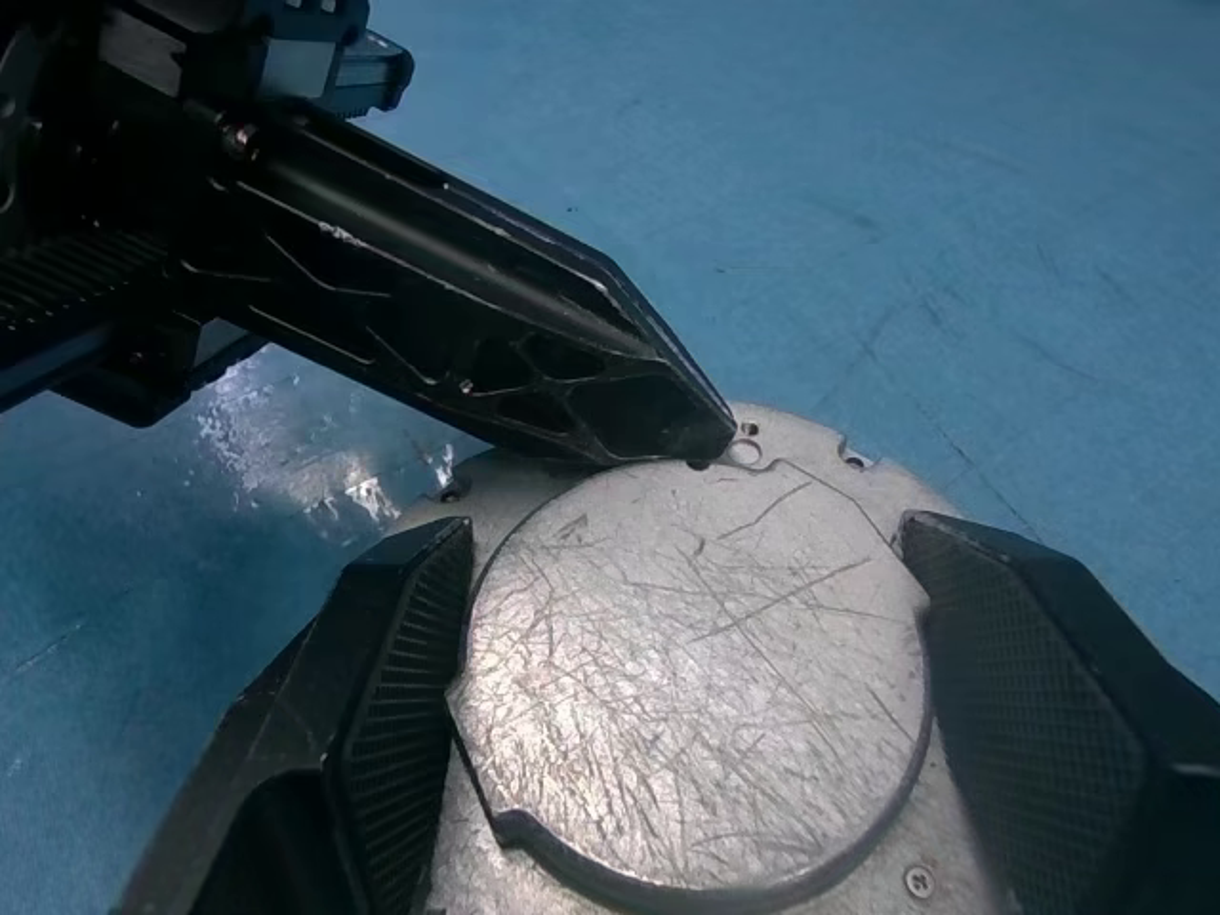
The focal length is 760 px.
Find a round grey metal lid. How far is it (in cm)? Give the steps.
Location: (689, 700)
Edges: (470, 648), (923, 671)
Size in pixels = sqrt((923 - 470)^2 + (671 - 648)^2) = 454 px
Physical size: about 5.4 cm
Depth = focal length * physical size / size in pixels = 760 * 5.4 / 454 = 9.0 cm
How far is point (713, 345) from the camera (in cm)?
18.9
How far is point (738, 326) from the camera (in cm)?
19.5
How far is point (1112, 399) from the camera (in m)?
0.180
